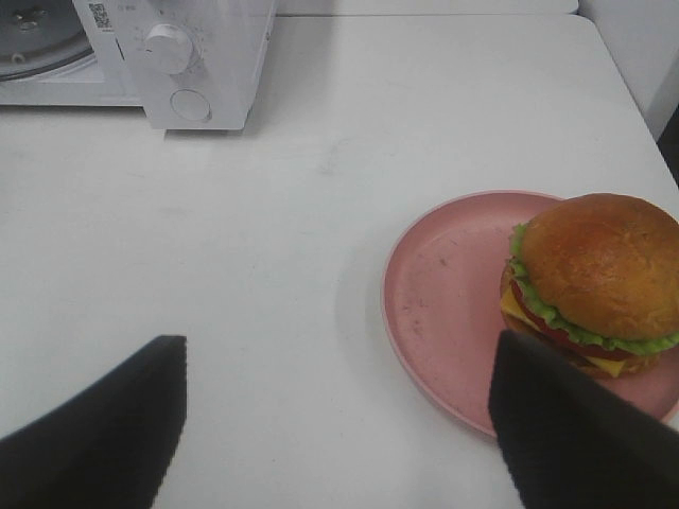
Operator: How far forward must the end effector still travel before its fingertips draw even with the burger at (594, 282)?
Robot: I'd say 17.1 cm.
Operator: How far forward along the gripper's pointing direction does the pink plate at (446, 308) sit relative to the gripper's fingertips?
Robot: 24.5 cm ahead.
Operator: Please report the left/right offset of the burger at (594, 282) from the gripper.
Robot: Close to 15.0 cm to the right.
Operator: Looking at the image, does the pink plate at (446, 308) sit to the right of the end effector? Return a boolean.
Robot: true
